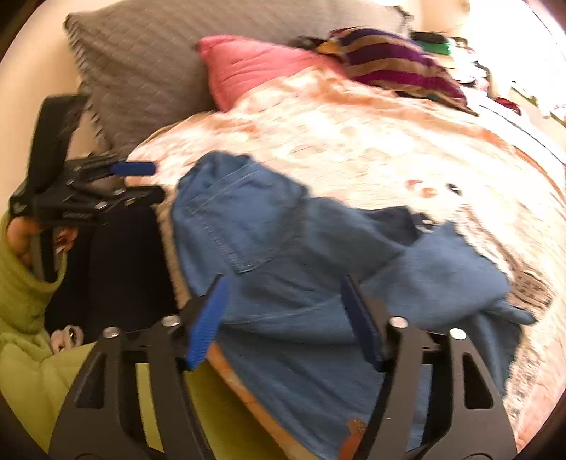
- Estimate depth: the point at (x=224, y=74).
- Roughly 522 millimetres from the viewpoint.
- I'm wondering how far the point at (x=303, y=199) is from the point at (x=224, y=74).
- I get 541 millimetres.
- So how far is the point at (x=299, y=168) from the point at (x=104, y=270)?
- Looks like 331 millimetres.
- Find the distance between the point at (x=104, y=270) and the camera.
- Its depth is about 220 millimetres.
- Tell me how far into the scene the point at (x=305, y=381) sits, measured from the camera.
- That's 131 millimetres.
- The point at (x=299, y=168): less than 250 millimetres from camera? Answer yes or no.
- no
